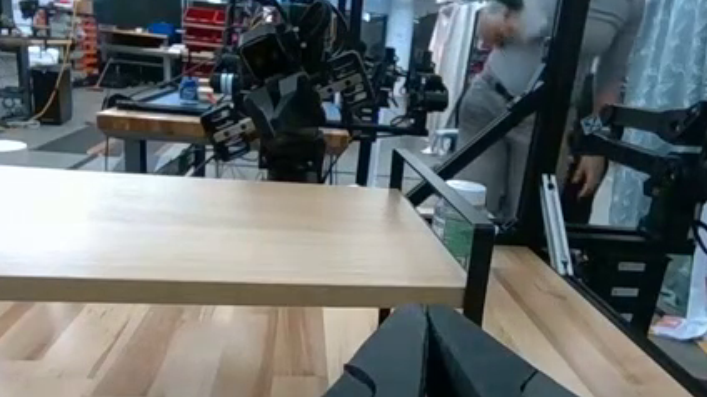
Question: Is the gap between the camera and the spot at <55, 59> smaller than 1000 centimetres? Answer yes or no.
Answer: Yes

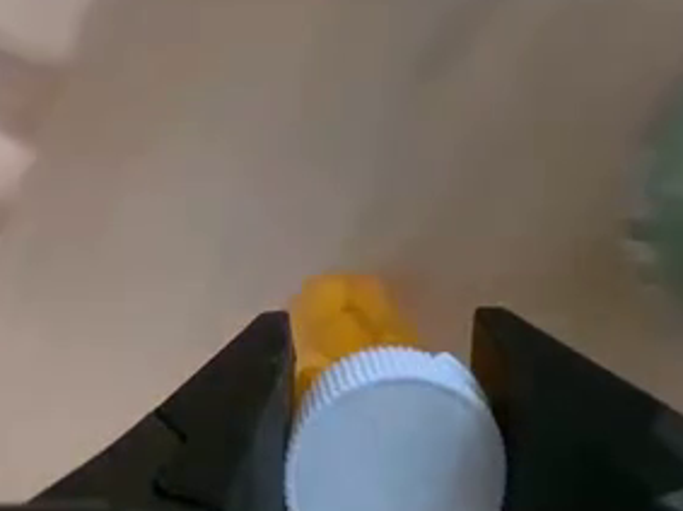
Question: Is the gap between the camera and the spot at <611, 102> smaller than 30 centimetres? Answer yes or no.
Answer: Yes

